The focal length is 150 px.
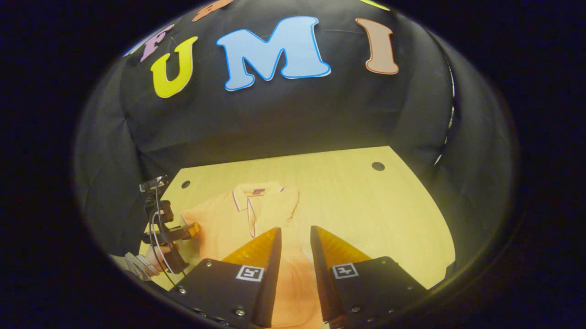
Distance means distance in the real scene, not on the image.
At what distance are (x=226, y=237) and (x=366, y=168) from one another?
20.80 inches

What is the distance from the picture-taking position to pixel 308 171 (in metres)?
0.535

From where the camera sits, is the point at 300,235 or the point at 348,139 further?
the point at 348,139

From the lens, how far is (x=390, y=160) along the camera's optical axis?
519mm

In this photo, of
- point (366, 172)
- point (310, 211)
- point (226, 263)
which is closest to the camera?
point (226, 263)

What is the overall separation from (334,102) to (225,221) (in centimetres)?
55.3

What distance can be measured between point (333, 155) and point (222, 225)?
19.89 inches

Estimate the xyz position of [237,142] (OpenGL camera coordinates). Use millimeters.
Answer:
(-227, 117, -555)

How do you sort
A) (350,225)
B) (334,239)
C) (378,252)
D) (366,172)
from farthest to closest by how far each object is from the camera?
1. (366,172)
2. (350,225)
3. (378,252)
4. (334,239)

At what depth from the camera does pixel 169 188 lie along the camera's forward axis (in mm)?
509

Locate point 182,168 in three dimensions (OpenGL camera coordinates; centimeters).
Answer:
(-59.8, -0.1, -62.2)

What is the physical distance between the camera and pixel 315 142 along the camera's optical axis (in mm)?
573

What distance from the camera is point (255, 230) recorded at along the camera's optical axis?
34.8 centimetres

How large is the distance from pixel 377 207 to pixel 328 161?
11.23 inches

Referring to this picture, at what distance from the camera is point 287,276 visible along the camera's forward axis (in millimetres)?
229

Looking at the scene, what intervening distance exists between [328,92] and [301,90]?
8.9 centimetres

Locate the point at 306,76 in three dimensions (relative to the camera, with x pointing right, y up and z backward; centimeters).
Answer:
(3.9, 32.3, -37.1)

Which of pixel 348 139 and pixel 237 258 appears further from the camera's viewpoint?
pixel 348 139

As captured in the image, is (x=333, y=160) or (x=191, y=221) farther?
(x=333, y=160)

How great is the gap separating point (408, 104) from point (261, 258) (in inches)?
26.99

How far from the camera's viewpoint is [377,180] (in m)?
0.448

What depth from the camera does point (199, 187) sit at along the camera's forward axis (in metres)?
0.509

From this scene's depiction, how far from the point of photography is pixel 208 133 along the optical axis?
51.3 cm
